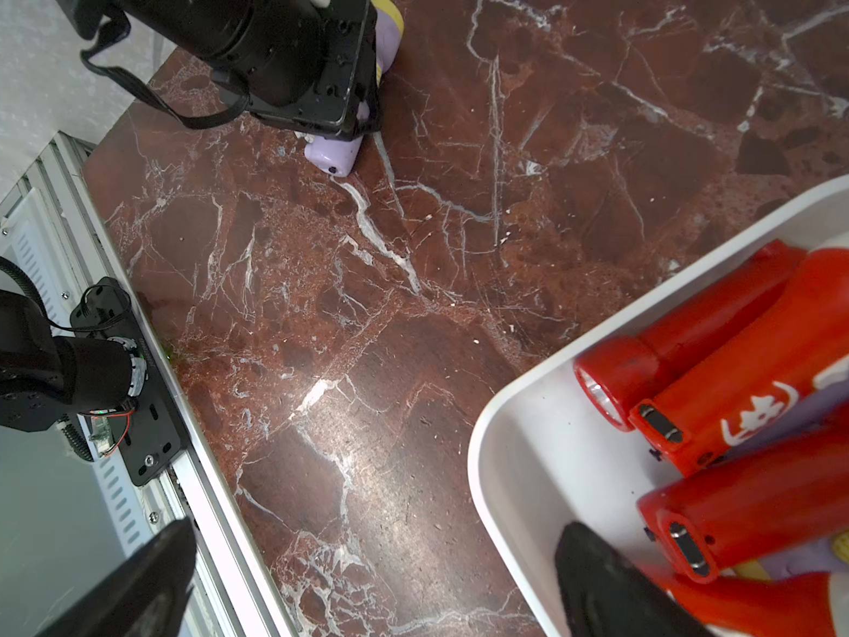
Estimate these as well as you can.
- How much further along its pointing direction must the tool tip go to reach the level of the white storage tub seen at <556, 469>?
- 11.4 cm
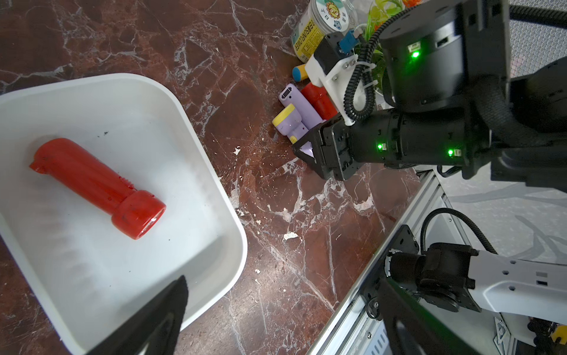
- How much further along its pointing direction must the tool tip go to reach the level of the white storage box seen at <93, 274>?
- 8.4 cm
